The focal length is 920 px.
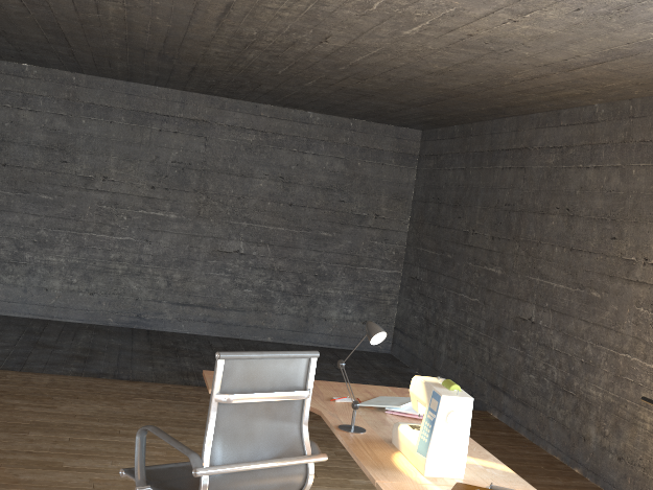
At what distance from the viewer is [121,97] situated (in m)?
9.83

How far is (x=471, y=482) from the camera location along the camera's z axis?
295 cm

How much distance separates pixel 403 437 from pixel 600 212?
11.7 ft

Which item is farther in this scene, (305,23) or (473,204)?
(473,204)

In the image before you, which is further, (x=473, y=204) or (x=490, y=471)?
(x=473, y=204)

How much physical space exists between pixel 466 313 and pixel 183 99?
388 centimetres

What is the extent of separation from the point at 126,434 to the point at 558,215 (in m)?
3.45

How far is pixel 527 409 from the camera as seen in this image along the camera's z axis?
698cm

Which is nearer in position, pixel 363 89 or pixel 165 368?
pixel 363 89

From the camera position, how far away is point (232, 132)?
33.1 feet

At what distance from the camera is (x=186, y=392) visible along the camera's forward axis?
275 inches

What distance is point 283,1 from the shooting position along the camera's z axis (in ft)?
15.1

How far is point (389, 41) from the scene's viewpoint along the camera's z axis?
206 inches

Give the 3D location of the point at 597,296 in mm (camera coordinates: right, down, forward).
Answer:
(1825, 346, 6143)

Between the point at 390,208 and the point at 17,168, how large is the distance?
13.2 ft

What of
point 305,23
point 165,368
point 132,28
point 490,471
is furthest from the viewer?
point 165,368

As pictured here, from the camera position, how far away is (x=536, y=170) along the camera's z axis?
7.33 m

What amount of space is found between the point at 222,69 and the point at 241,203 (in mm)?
2716

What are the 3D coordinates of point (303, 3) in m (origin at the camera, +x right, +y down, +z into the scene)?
(-0.11, -1.20, 4.57)

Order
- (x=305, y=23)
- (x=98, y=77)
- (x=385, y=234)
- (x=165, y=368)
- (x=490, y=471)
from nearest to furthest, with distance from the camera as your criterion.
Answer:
1. (x=490, y=471)
2. (x=305, y=23)
3. (x=165, y=368)
4. (x=98, y=77)
5. (x=385, y=234)

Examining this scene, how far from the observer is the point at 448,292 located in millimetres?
8987

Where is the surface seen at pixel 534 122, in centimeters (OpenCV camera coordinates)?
(171, -101, 749)

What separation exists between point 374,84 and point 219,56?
1205 millimetres
